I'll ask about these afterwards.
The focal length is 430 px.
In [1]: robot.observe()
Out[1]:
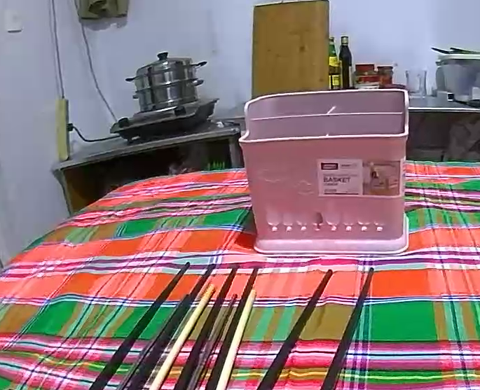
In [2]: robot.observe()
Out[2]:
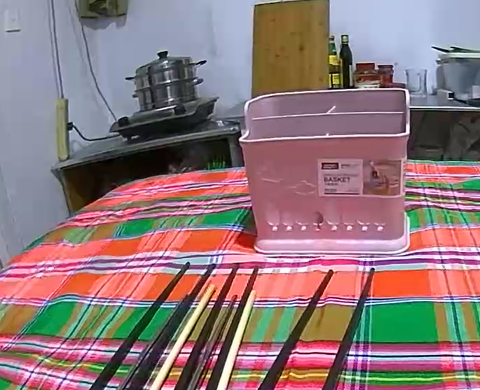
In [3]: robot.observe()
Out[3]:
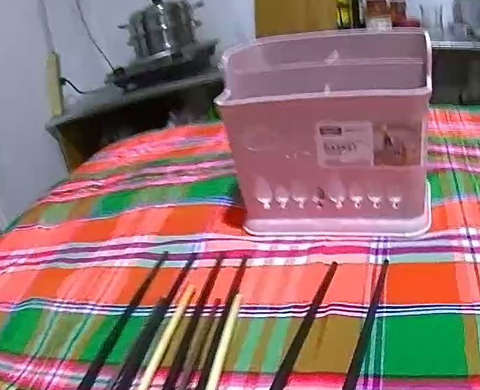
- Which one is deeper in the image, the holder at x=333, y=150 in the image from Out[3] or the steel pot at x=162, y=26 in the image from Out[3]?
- The steel pot
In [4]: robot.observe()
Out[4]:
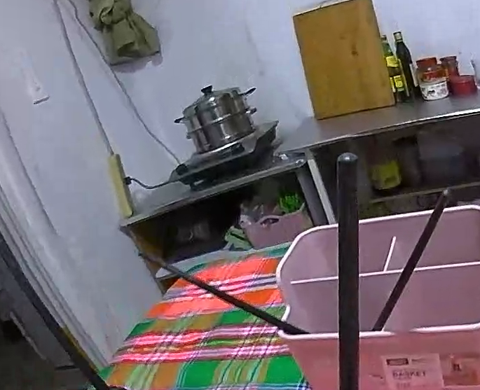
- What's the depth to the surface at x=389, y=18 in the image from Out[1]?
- 1.627 m
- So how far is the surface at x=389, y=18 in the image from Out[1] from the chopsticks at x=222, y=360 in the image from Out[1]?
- 1.718 m
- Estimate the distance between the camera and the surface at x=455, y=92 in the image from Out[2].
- 1.499 m
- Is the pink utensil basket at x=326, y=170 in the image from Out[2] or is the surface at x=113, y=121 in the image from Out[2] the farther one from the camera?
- The surface at x=113, y=121 in the image from Out[2]
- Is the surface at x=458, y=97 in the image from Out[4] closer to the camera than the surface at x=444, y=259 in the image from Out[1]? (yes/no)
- No
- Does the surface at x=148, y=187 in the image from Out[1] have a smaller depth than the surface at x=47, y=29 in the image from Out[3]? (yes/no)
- Yes
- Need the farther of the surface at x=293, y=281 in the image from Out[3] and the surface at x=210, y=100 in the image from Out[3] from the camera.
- The surface at x=210, y=100 in the image from Out[3]
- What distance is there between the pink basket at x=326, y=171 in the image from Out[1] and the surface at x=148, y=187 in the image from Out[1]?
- 0.470 m
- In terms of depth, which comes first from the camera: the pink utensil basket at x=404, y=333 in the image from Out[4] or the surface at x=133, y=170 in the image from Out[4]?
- The pink utensil basket at x=404, y=333 in the image from Out[4]
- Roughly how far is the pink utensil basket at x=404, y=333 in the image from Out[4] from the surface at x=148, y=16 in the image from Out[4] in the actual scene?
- 1.856 m
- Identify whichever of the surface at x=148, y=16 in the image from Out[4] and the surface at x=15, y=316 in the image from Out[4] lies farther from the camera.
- The surface at x=15, y=316 in the image from Out[4]
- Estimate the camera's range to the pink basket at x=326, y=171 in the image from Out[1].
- 0.366 m
